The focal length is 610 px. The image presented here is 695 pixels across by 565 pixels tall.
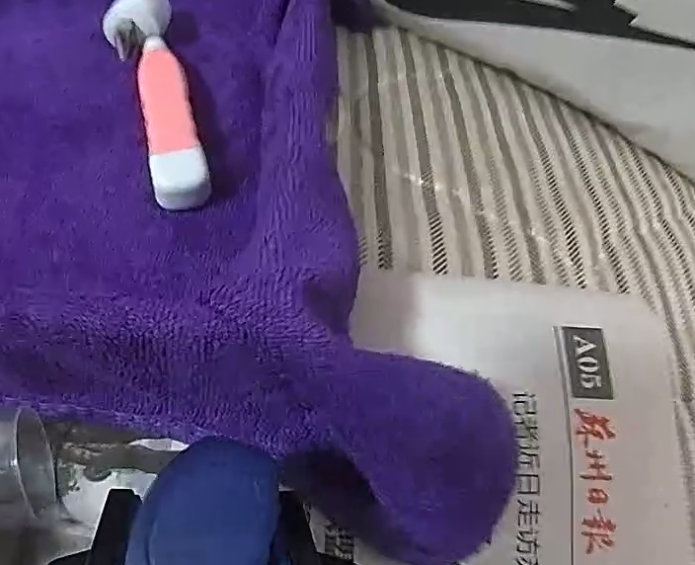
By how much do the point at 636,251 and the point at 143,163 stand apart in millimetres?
166

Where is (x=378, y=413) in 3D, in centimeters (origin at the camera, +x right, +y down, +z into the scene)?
(0.6, 2.3, 10.6)

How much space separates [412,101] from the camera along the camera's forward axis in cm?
22.5

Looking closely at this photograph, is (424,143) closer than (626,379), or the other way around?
(626,379)

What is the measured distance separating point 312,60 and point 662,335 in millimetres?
128

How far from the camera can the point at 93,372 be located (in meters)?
0.108

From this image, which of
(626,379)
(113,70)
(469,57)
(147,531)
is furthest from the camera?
(469,57)

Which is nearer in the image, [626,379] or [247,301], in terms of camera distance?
[247,301]

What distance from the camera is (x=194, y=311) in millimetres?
107

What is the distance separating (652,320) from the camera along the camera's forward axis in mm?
163

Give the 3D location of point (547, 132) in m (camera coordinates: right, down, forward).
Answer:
(0.081, -0.060, 0.228)

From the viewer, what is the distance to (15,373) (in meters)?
0.110

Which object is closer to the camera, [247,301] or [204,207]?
[247,301]

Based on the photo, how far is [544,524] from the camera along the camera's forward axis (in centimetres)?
12.8

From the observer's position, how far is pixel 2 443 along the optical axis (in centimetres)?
11.3

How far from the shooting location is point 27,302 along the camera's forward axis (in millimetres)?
105

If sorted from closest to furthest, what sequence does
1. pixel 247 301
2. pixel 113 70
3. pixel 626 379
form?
pixel 247 301, pixel 626 379, pixel 113 70

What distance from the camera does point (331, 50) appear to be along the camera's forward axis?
194 millimetres

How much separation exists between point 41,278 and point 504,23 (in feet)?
0.626

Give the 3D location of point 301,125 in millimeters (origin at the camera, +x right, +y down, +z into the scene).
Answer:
(-10, -40, 150)

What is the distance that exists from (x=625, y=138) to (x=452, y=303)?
5.50 inches

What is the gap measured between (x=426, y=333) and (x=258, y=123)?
91 millimetres
